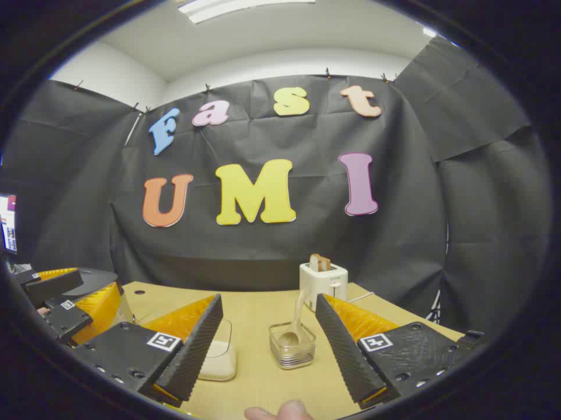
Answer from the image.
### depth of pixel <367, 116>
roughly 83.2 cm

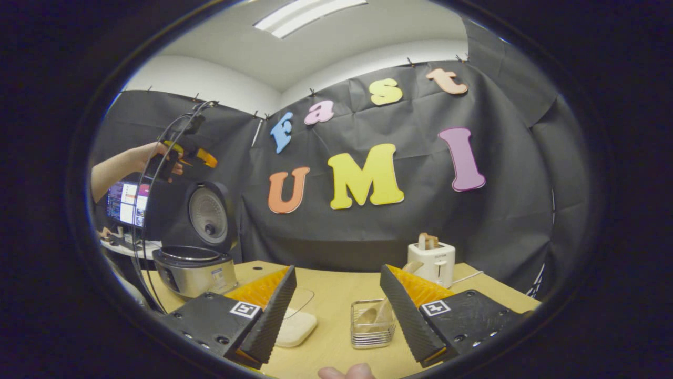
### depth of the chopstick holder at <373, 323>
roughly 22.7 cm

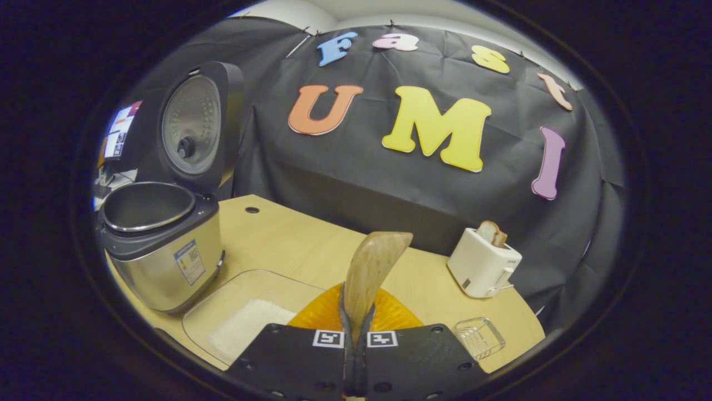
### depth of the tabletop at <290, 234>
roughly 51.7 cm

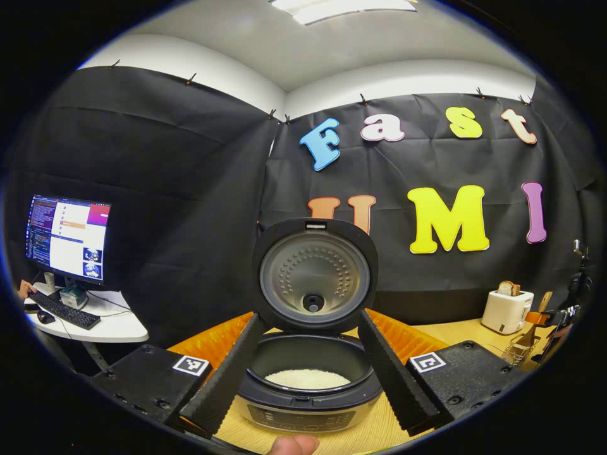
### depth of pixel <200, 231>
roughly 82.8 cm

